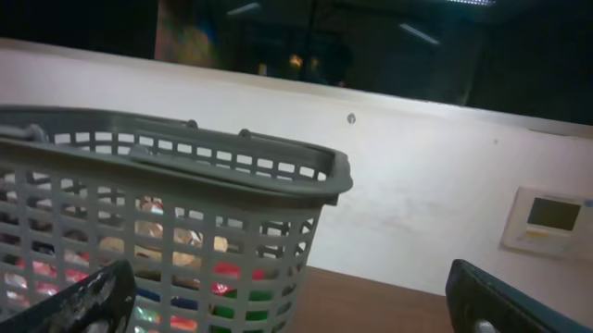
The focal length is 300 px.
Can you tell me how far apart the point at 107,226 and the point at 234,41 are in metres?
0.51

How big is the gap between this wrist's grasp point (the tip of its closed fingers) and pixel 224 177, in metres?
0.14

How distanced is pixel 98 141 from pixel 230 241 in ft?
1.09

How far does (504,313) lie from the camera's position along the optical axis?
66mm

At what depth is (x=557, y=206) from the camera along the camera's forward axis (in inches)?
21.89

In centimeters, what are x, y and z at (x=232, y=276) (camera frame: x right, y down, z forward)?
(-5.3, 9.6, 25.9)

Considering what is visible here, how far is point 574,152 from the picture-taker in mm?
548

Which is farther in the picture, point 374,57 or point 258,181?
point 374,57

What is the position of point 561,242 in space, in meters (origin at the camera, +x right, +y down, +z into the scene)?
(0.511, 0.148, 0.567)

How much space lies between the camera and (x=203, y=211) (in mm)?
241

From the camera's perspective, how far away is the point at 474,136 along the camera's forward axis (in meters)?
0.57

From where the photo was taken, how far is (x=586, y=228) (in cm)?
55.7

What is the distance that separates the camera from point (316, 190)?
227 millimetres

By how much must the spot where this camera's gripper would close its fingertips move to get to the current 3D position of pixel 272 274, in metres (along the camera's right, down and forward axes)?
(-0.019, 0.063, 0.175)

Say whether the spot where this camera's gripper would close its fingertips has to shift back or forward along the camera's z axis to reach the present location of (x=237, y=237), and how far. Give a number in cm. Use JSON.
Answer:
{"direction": "forward", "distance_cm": 14.9}

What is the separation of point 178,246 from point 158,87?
1.664 feet

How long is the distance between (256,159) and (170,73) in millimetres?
310

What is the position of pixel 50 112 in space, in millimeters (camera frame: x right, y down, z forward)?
(-347, -76, 424)

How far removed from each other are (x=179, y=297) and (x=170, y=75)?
514 millimetres

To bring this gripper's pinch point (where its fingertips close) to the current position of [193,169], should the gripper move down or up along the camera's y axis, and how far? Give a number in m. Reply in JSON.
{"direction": "up", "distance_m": 0.032}

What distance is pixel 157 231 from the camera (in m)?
0.26

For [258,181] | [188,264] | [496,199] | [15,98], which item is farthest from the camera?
[15,98]

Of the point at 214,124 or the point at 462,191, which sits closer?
the point at 462,191

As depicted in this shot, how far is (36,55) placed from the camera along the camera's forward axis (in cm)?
69.0

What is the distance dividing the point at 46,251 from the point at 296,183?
9.99 inches

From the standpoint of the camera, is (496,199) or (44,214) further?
(496,199)

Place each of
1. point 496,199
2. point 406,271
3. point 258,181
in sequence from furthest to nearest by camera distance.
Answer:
point 406,271
point 496,199
point 258,181
